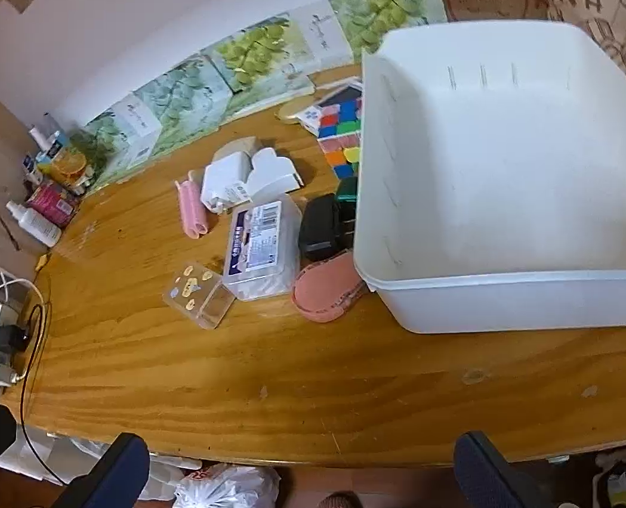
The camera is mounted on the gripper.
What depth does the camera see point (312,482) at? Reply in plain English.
Somewhere near 0.849 metres.
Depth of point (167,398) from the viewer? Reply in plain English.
Looks like 0.291 metres.
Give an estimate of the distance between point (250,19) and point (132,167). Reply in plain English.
They're about 0.322 metres apart.
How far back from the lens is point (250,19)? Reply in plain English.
Somewhere near 0.464 metres.
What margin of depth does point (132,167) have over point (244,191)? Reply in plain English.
0.209 metres.
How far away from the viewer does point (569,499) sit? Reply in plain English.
Point (569,499) sits about 0.580 metres away.
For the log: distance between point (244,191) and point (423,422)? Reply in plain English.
About 0.282 metres apart.
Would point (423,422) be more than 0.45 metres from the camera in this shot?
No.
